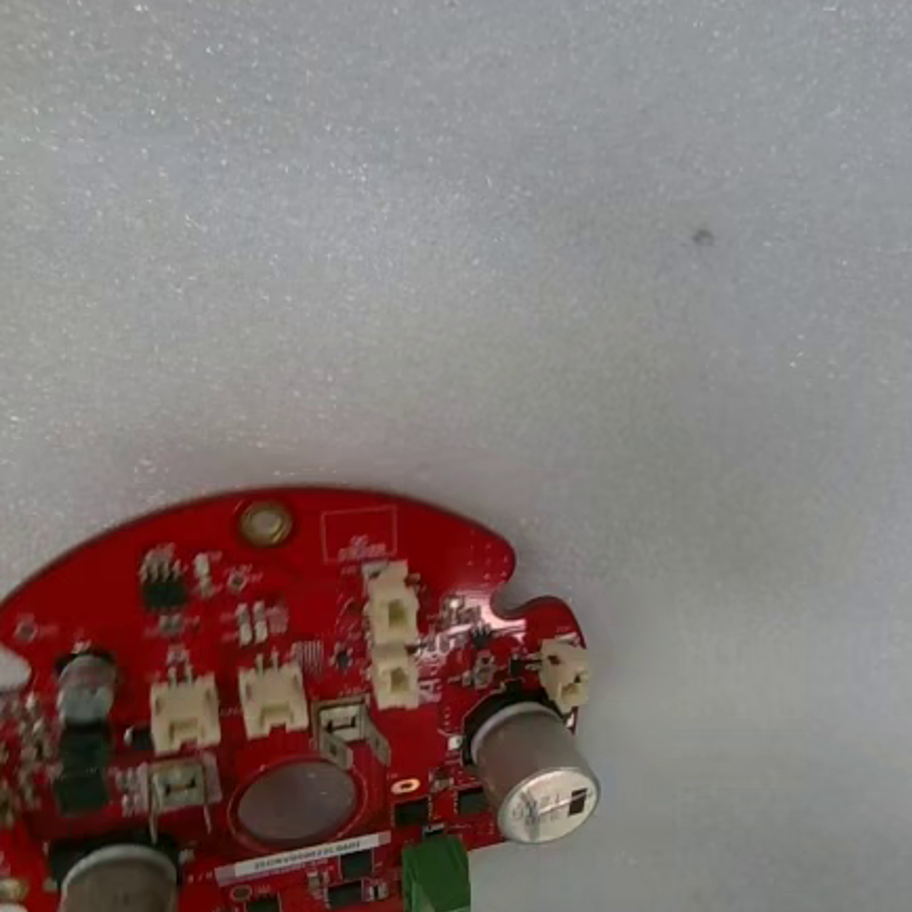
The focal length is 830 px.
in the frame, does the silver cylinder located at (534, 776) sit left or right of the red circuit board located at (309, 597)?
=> right
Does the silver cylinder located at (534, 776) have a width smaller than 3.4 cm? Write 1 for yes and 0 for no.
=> 1
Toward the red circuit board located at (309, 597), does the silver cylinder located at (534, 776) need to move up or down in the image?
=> up
